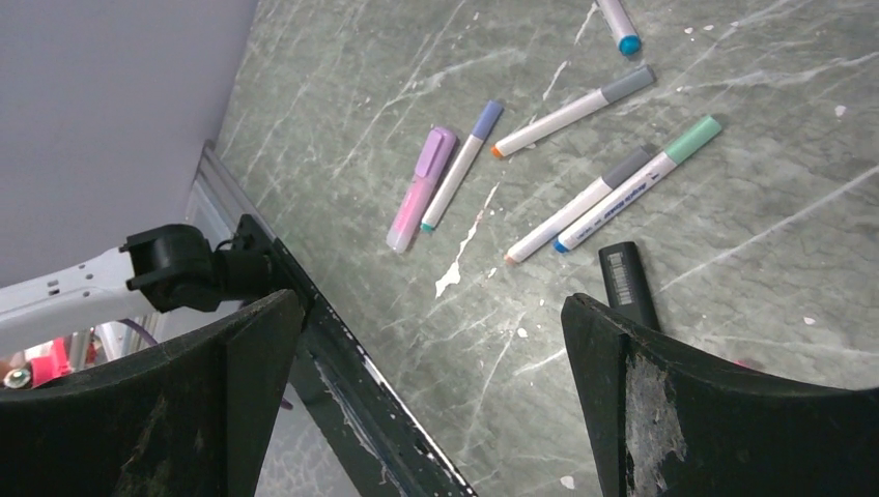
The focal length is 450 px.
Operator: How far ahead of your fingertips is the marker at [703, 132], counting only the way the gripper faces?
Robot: 13.5 centimetres
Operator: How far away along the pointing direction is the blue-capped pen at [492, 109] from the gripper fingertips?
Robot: 22.9 centimetres
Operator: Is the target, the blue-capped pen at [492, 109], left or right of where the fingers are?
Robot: right
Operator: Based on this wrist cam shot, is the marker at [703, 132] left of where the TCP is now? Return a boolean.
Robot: false
